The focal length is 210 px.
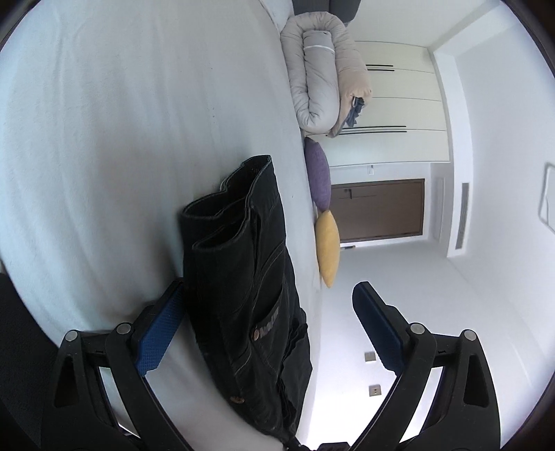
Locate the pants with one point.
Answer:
(250, 295)

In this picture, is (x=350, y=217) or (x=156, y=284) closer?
(x=156, y=284)

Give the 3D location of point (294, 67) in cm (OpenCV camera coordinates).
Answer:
(11.3, -79.1, 85.9)

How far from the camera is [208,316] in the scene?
103 mm

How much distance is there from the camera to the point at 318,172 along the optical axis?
1.217 metres

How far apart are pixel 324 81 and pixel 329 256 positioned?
3.163 ft

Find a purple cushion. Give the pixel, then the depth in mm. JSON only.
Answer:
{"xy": [317, 173], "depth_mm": 1217}

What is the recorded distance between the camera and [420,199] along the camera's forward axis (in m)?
3.097

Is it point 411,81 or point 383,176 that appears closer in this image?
point 411,81

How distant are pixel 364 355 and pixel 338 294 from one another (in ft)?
3.403

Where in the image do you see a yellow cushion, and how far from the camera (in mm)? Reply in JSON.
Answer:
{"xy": [328, 250], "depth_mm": 1228}

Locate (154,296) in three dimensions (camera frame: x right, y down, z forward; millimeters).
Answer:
(-63, 38, 98)

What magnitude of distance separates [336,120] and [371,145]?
2.041 metres

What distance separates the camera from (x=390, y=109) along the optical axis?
7.746ft

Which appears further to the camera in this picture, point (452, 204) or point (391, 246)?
point (391, 246)

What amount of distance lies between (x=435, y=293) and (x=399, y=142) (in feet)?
7.060

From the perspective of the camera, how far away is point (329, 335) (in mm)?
1968

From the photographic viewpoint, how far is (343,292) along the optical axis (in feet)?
8.575

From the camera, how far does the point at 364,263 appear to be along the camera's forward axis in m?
3.186

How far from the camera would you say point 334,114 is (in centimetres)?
92.6
